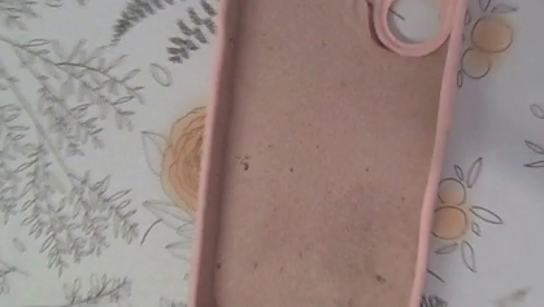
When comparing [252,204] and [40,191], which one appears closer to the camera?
[252,204]

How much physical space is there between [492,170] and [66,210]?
15.0 cm

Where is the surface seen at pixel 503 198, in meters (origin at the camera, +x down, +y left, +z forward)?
(0.015, -0.074, 0.170)

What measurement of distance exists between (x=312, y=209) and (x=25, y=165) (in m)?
0.107

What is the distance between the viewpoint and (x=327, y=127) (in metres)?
0.183

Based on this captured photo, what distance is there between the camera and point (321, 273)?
0.187 m

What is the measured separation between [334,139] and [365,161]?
0.013 meters

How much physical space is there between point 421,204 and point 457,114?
0.102ft

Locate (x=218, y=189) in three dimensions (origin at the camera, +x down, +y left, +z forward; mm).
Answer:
(13, 17, 194)

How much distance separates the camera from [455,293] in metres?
0.177

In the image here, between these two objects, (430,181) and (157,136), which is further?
(157,136)

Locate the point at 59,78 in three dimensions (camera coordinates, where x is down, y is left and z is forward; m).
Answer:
(-0.026, 0.074, 0.208)

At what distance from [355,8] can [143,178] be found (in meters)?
0.093

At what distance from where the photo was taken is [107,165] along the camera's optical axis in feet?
0.677

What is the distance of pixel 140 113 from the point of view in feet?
0.660

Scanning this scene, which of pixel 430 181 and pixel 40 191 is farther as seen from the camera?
pixel 40 191

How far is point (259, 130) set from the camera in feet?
0.622

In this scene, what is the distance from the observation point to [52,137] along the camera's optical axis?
0.693 ft

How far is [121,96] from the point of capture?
0.203m

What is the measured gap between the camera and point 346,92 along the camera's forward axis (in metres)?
0.181

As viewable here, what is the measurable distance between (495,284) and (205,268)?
97 mm
